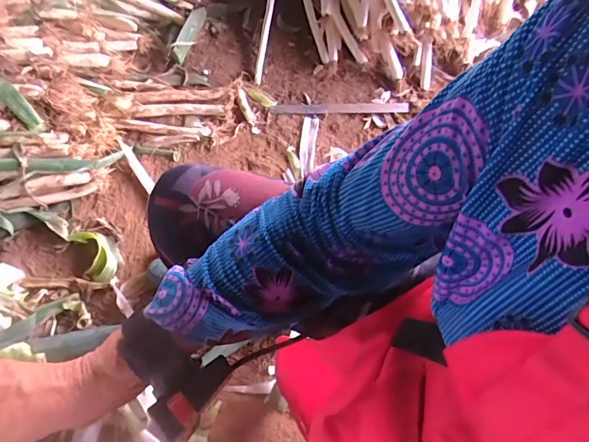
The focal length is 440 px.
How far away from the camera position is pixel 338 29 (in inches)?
43.25

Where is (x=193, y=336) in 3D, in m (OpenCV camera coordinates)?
(-0.080, 0.091, 0.345)

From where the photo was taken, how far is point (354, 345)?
460mm

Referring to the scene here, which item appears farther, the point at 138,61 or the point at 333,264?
the point at 138,61

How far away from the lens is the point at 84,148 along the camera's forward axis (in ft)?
2.971

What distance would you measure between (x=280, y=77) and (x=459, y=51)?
1.485 ft

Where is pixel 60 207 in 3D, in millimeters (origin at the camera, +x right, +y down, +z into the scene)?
(-487, -29, 913)

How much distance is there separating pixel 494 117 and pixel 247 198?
230mm

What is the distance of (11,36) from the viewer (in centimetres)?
86.9

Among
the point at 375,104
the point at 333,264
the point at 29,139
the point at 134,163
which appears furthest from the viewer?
the point at 375,104

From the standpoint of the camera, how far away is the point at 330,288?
0.388 meters

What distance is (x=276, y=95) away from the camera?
3.656ft

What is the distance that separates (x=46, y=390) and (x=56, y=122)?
75.3 centimetres

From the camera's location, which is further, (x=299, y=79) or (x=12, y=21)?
(x=299, y=79)

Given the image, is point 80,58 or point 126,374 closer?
point 126,374

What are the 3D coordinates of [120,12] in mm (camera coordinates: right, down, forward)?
(-439, -526, 1103)

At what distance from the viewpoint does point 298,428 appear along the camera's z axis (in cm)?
75.7

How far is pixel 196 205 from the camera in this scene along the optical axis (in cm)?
41.1

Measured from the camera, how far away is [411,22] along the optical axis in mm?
1045

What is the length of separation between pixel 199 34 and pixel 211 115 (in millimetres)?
252

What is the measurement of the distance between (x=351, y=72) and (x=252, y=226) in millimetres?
881

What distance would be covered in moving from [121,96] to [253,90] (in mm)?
312

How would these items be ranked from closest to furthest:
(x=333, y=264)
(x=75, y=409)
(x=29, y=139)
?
(x=75, y=409) < (x=333, y=264) < (x=29, y=139)
